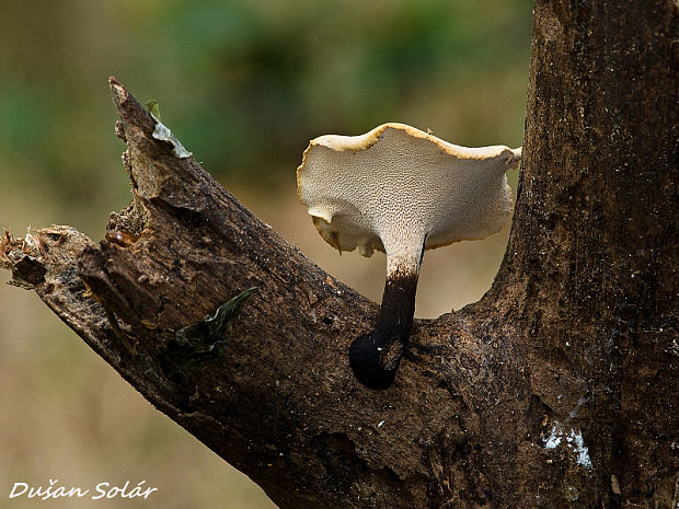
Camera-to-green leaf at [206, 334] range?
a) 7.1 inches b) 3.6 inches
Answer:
a
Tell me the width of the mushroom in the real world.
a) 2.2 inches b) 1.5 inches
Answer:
b
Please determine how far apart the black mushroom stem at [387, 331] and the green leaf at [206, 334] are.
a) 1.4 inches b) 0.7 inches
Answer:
a
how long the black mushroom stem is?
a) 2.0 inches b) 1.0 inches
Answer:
b
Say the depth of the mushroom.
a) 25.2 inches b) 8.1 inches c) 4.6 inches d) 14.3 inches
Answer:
b
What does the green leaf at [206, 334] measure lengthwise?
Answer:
0.7 inches.
